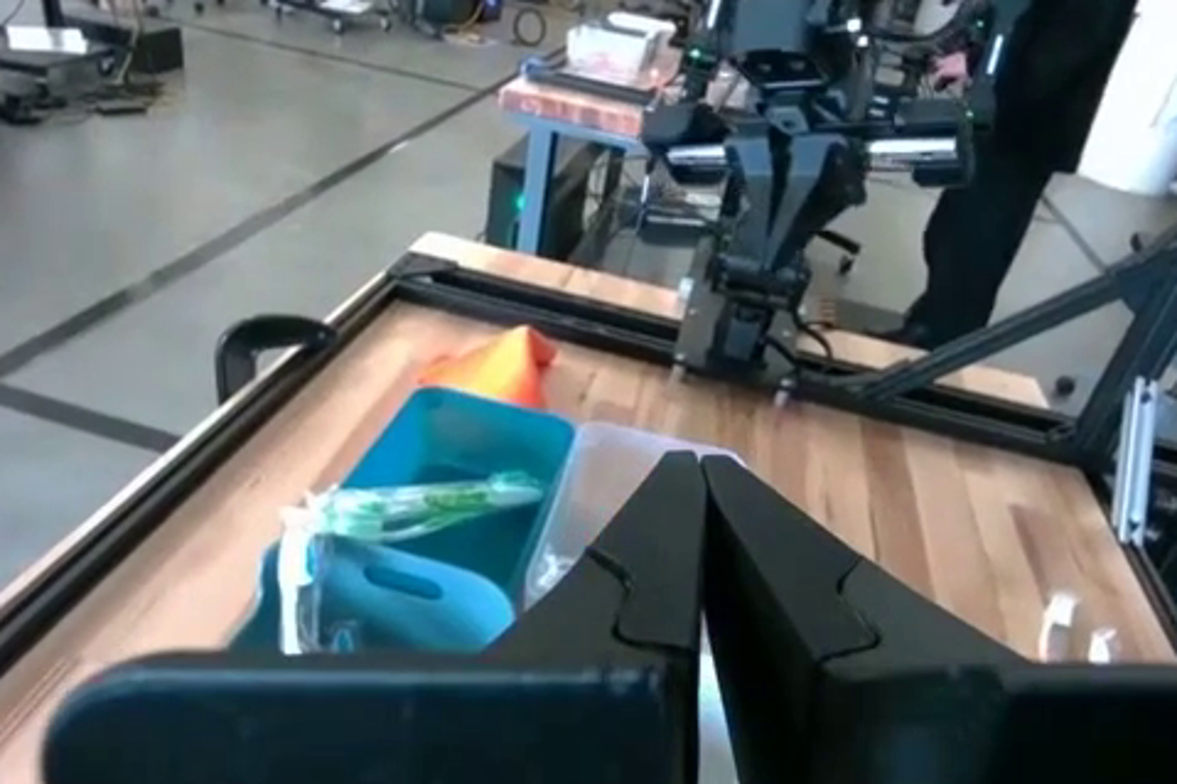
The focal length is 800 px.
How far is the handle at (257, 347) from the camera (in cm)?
66.7
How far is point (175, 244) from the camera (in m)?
2.65
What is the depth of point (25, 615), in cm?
43.8
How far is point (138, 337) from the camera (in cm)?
216.7
